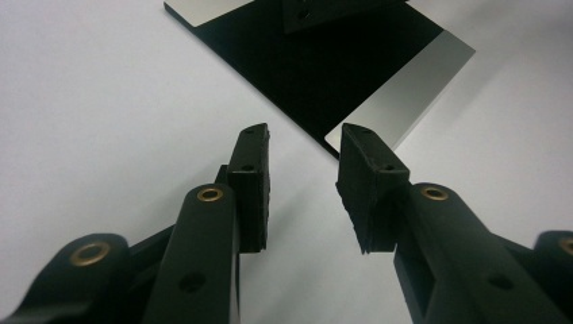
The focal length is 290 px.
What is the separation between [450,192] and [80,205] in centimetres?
13.2

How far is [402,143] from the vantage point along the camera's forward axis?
169 millimetres

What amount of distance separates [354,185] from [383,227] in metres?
0.02

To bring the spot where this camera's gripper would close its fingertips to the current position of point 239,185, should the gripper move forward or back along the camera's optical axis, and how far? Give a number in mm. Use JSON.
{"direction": "back", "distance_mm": 28}

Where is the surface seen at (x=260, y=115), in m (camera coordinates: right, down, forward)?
(-0.014, -0.025, 0.158)

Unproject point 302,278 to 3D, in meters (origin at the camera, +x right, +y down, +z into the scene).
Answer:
(0.006, 0.048, 0.120)

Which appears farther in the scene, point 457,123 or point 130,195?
point 457,123

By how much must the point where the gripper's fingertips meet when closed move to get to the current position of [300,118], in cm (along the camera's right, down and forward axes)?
(0.3, -2.0, 5.4)

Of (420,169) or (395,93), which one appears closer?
(420,169)

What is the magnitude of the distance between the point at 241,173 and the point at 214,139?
0.07 m

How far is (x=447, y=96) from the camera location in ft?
0.65

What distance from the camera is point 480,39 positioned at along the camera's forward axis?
9.66 inches

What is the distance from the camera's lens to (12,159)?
0.394 feet

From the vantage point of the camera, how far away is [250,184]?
0.260 ft

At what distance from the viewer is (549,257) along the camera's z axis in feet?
0.20

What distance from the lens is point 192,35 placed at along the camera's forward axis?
0.18m

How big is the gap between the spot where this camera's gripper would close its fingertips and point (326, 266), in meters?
0.05

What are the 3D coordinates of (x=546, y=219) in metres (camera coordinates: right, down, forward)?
(0.146, 0.032, 0.164)

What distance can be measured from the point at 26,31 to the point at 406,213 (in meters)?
0.20

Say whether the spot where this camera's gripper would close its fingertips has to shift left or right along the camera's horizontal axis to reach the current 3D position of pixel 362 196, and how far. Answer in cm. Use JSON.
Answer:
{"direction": "right", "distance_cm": 1.9}

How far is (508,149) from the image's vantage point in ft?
0.61

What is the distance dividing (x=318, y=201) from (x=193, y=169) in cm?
6.0

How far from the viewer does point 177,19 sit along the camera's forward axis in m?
0.18

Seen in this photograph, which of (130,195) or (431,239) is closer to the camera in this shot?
(431,239)

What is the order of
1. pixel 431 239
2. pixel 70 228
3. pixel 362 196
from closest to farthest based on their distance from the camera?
1. pixel 431 239
2. pixel 362 196
3. pixel 70 228

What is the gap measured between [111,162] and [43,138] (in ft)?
0.10

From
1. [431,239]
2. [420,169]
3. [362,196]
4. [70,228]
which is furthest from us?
[420,169]
